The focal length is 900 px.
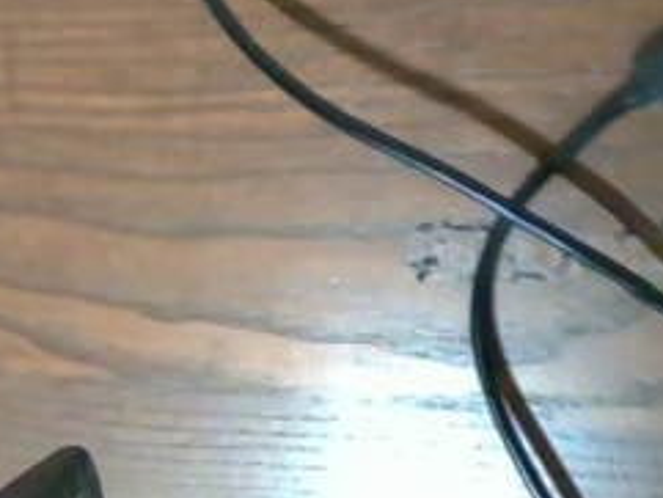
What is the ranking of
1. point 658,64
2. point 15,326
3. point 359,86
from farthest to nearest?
1. point 15,326
2. point 359,86
3. point 658,64

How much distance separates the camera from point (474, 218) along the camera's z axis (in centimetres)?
23.4

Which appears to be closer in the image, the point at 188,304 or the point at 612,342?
the point at 612,342

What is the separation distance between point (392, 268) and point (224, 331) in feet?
0.189

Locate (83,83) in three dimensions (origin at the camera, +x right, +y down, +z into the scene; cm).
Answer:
(-7.4, -5.0, 27.3)

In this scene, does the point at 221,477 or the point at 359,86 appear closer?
the point at 359,86

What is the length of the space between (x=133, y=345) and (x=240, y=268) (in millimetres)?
47

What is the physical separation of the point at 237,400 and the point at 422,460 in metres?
0.059

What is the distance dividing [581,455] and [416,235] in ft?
0.241

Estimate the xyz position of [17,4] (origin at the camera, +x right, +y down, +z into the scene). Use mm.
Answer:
(-95, -75, 277)

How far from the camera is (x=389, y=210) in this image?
24.3 cm

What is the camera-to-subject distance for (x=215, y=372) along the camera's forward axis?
0.275 meters

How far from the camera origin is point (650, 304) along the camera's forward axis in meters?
0.221

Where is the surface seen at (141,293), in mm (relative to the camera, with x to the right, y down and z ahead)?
(-57, 13, 280)

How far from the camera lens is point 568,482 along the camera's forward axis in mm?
239

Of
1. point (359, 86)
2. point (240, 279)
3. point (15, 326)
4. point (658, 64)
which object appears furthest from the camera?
point (15, 326)

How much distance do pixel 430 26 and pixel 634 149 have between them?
0.061 m

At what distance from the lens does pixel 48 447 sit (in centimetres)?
30.6

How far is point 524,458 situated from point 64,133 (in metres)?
0.167

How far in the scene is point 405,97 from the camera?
23.5cm

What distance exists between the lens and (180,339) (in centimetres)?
27.8

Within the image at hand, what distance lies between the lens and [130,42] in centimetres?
26.4

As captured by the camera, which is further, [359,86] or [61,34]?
[61,34]
